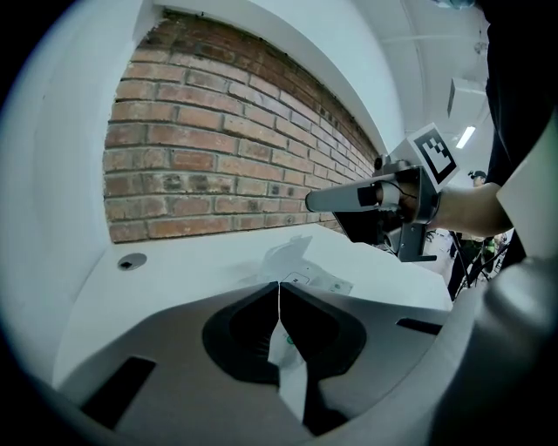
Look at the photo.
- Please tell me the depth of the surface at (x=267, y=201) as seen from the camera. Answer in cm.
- Roughly 47.6 centimeters
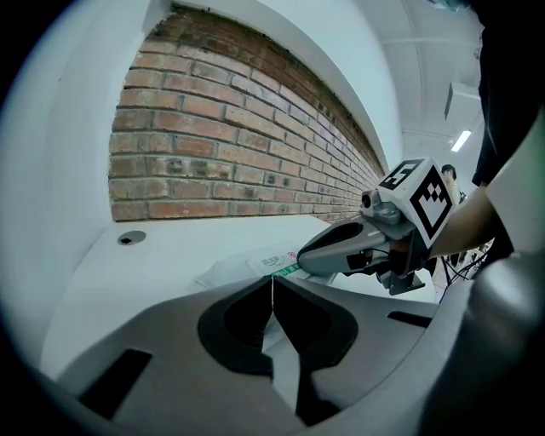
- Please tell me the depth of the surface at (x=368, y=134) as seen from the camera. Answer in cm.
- Roughly 81.0 centimeters
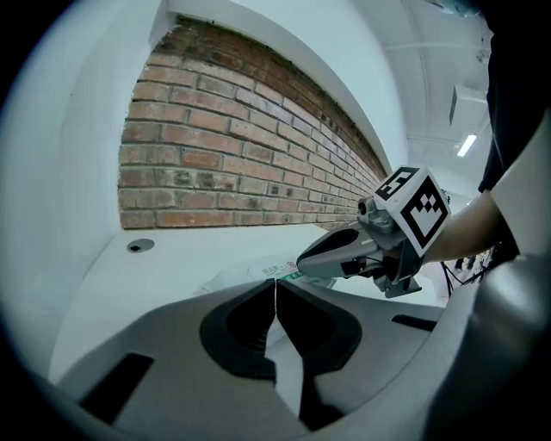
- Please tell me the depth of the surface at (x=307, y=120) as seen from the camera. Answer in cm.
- Roughly 50.1 centimeters
